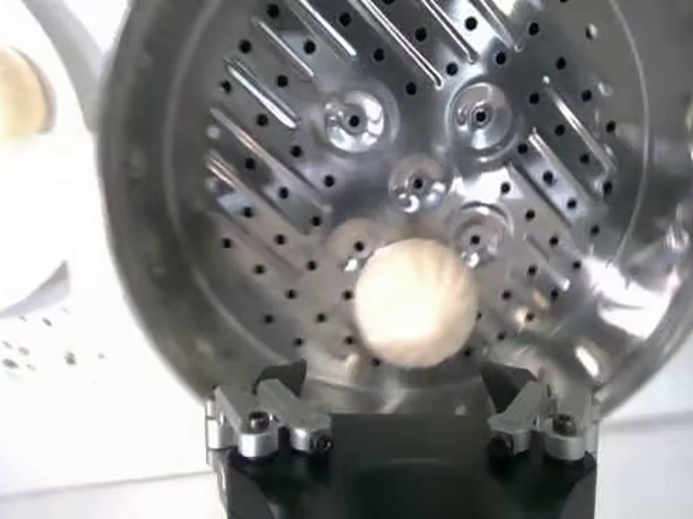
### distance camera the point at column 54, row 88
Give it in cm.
37.0 centimeters.

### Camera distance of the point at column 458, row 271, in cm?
26.4 centimeters.

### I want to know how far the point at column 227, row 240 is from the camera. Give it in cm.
28.5 centimeters.

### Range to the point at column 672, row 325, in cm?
23.5 centimeters.

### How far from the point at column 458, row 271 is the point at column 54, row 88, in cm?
33.5 centimeters.

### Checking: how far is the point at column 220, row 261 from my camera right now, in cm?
28.7 centimeters.

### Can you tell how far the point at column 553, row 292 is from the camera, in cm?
29.8 centimeters.

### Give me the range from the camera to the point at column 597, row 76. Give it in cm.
25.8 centimeters.

